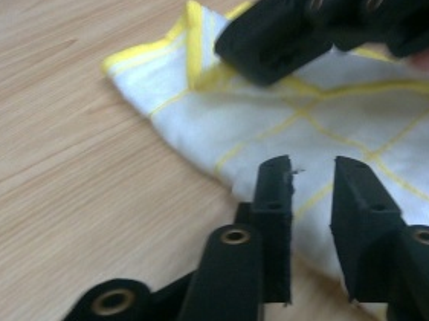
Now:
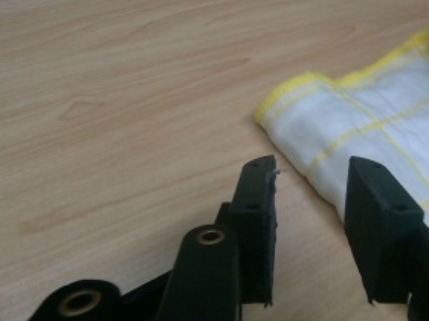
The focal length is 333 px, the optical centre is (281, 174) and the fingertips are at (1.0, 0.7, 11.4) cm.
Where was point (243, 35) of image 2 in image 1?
[71, 14]
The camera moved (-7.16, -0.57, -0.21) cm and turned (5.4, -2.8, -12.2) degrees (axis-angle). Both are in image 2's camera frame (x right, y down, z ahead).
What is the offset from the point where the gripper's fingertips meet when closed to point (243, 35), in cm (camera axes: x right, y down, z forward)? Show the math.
In image 1: (71, 14)
Lens distortion: small
Corrected for the turn = (71, 14) rotated by (-5.4, 2.8, 12.2) degrees = (134, 19)
Parallax in x = 134 - 243 = -109 px
Pixels from centre = 134 - 281 = -147 px
Depth = (focal length × move right - pixels from centre × move ahead) / parallax = (333 × (-7.16) - (-147) × (-0.21)) / (-109) = (-2384.28 - 30.87) / (-109) = -2415.15 / (-109) = 22.2 cm
Right of the camera = (x - centre x) × depth / focal length = (243 - 281) × 22.2 / 333 = -2.5 cm
Down from the camera = (y - centre y) × depth / focal length = (35 - 174) × 22.2 / 333 = -9.3 cm
Offset = (right, down, depth) - fingertips = (-2.5, -9.3, 22.2) - (1.0, 0.7, 11.4) = (-3.5, -10.0, 10.8) cm
Between the fingers? no
